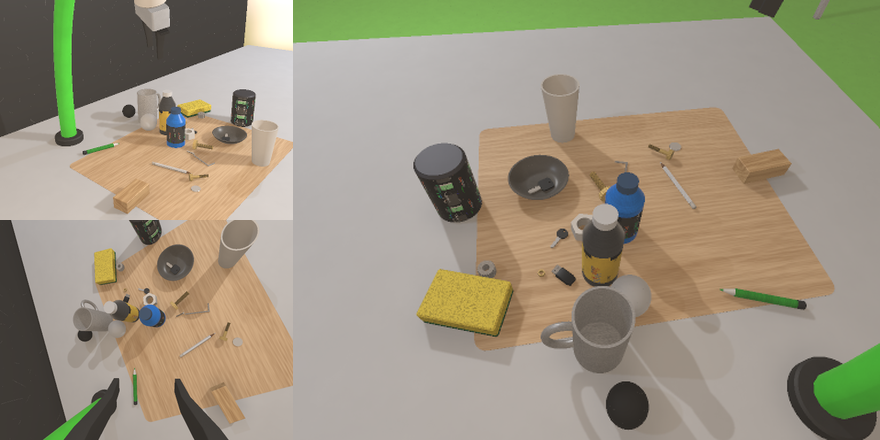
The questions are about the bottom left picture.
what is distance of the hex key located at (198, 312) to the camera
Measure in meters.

0.421 m.

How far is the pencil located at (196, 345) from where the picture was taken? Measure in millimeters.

417 mm.

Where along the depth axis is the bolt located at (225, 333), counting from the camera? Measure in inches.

15.3 in.

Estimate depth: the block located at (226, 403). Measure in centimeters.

36.9 cm.

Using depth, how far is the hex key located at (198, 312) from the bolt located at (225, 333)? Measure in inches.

3.5 in.

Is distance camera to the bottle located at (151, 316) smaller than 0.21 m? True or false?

False.

